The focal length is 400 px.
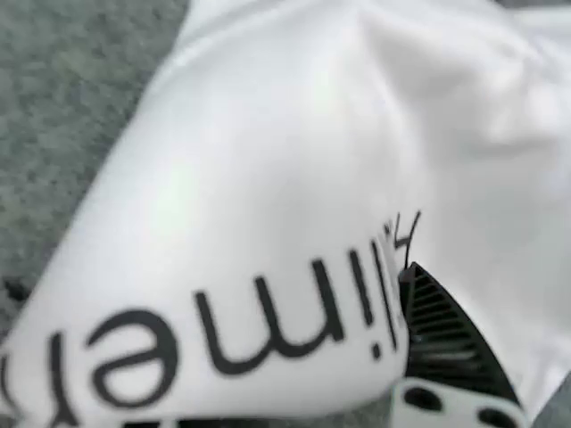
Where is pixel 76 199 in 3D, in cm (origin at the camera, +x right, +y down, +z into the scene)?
(-5.4, -0.3, 11.0)

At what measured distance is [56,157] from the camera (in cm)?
10.8

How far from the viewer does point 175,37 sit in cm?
11.3

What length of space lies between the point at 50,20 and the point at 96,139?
0.104 feet

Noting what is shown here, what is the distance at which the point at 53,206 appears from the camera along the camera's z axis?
0.109 m

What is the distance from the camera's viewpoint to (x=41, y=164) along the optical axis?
0.108m

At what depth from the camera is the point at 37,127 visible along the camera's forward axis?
106 mm

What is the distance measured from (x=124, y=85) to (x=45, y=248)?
49mm

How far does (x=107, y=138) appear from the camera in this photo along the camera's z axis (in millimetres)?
112

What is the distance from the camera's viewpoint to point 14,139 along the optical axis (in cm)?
10.5

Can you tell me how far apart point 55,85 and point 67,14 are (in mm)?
18

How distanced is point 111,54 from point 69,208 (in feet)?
0.140

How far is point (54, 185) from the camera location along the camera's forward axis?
109 millimetres

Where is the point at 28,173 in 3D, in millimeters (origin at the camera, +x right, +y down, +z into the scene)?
(-65, -9, 107)

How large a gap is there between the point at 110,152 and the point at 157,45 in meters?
0.032

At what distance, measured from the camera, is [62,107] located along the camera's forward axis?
10.8 centimetres

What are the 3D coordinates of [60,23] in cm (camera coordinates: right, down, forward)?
(-5.5, -4.8, 10.5)

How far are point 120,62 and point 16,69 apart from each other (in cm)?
2.5
